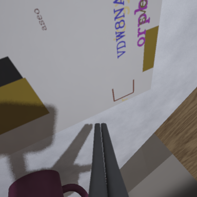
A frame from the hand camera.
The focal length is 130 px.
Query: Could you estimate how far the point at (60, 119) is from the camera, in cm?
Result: It's 13.4 cm away.
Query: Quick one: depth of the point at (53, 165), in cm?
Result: The point at (53, 165) sits about 18.2 cm away.
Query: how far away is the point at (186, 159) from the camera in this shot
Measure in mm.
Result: The point at (186, 159) sits about 1116 mm away.
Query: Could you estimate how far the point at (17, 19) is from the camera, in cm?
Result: 7.3 cm or so.
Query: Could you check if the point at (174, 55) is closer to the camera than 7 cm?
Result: no
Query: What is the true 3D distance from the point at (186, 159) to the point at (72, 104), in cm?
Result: Somewhere around 132.4 cm.
